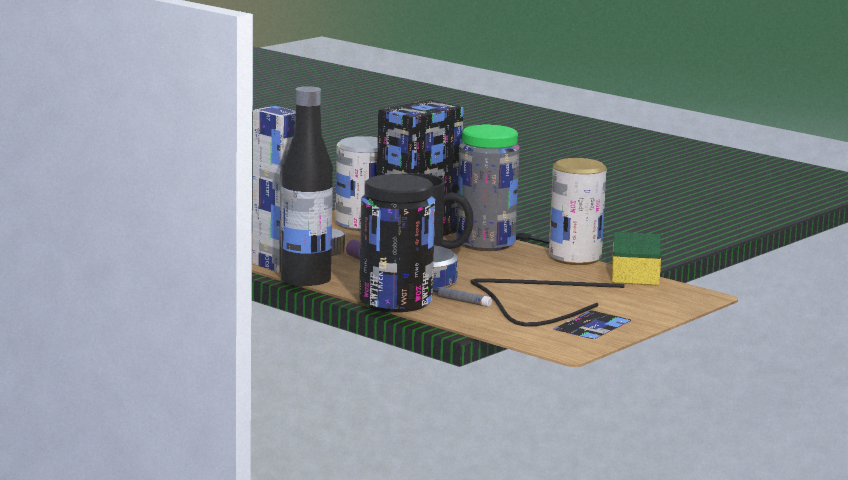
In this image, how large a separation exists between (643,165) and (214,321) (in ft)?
3.943

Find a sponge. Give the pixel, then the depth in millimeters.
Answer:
(636, 258), 2513 millimeters

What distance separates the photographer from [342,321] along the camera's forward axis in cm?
242.0

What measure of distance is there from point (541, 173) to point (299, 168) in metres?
0.668

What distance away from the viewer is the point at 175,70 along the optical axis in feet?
6.552

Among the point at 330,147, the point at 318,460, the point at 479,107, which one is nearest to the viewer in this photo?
the point at 330,147

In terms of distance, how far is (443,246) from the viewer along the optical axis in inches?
101.36

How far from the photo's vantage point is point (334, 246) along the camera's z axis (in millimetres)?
2602

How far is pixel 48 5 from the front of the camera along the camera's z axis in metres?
2.103

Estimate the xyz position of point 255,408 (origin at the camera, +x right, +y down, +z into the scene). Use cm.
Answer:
(-37.7, 37.7, 469.4)

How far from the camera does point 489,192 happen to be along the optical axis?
2612 millimetres

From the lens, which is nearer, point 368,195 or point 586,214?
point 368,195

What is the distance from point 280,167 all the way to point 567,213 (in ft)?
1.181

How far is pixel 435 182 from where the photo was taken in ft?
8.470

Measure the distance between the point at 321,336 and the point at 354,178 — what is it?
8.249 feet

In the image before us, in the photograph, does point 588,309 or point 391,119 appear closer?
point 588,309

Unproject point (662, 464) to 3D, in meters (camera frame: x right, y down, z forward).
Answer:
(0.505, 0.476, 4.446)

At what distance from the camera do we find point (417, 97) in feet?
11.463
